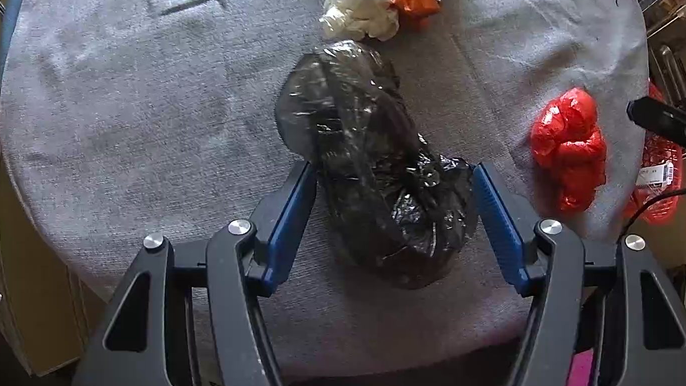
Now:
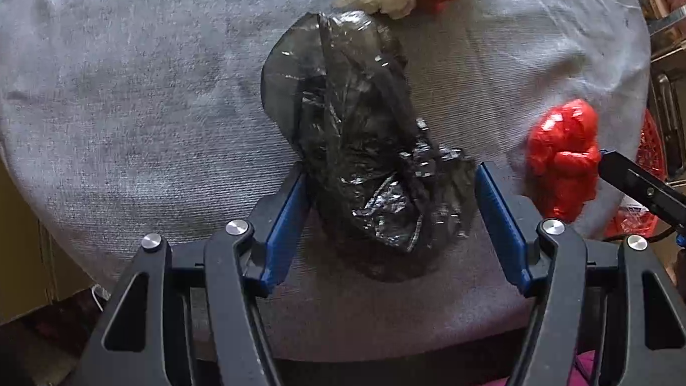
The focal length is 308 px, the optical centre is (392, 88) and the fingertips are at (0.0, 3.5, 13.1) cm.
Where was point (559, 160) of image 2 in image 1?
[563, 151]
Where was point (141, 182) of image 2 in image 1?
[166, 225]
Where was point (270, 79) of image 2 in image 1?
[284, 118]
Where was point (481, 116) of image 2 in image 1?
[480, 121]
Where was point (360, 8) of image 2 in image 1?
[348, 36]
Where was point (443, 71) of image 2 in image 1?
[437, 84]
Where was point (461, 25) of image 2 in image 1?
[449, 36]
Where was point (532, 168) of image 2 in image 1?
[537, 163]
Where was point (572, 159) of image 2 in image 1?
[575, 148]
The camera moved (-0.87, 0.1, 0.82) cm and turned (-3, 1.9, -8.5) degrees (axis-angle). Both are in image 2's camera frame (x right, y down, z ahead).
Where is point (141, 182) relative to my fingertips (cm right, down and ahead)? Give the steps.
Match in image 1: (166, 225)
Lens distortion: too large to triangulate
Depth ≈ 11.3 cm
Right of the camera ≈ -12.8 cm
Down from the camera ≈ 4.8 cm
From the fingertips = (right, down, depth) - fingertips = (-12.8, 4.8, 11.3) - (0.0, 3.5, 13.1) = (-12.8, 1.3, -1.8) cm
Between the fingers? no
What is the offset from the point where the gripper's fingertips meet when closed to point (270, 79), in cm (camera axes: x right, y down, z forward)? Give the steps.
Match in image 1: (284, 118)
Lens distortion: too large to triangulate
Depth ≈ 11.3 cm
Right of the camera ≈ -4.7 cm
Down from the camera ≈ -0.3 cm
From the fingertips = (right, down, depth) - fingertips = (-4.7, -0.3, 11.3) - (0.0, 3.5, 13.1) = (-4.7, -3.8, -1.8) cm
Between the fingers? no
